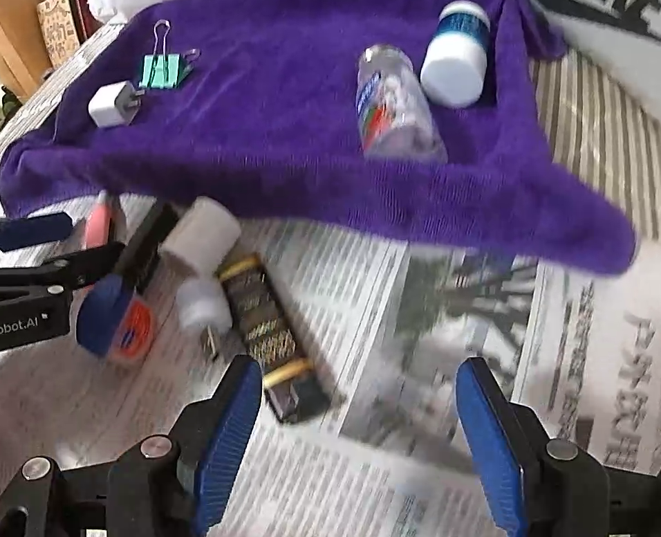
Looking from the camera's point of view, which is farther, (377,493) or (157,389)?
(157,389)

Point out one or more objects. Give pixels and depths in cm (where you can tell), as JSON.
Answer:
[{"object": "dark tube", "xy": [268, 332], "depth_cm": 17.0}, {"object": "clear candy bottle", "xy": [395, 111]}, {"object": "purple towel", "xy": [281, 147]}, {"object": "blue-capped jar", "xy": [118, 322], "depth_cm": 16.3}, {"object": "pink tube", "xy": [97, 219], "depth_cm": 22.3}, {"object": "green binder clip", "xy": [166, 67], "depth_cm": 28.1}]

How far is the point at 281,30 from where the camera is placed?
0.30 meters

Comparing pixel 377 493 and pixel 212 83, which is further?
pixel 212 83

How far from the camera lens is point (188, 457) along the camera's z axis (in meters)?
0.07

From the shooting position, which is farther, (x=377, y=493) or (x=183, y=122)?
(x=183, y=122)

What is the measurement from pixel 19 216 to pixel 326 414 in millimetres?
271

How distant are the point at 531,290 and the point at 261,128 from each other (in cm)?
17.4

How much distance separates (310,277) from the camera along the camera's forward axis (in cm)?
19.0

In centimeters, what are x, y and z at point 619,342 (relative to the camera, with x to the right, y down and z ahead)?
(11.8, 3.2, 14.5)

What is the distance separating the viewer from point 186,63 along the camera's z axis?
28.4 cm

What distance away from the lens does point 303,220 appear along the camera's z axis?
0.20 m

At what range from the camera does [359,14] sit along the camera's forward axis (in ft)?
0.94

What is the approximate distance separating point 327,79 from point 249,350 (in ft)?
0.59

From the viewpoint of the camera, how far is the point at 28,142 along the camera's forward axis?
24.0cm

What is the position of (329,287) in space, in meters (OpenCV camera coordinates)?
(0.000, 0.008, 0.186)

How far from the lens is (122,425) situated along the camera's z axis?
16.8cm

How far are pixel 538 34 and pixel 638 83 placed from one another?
3.13 inches
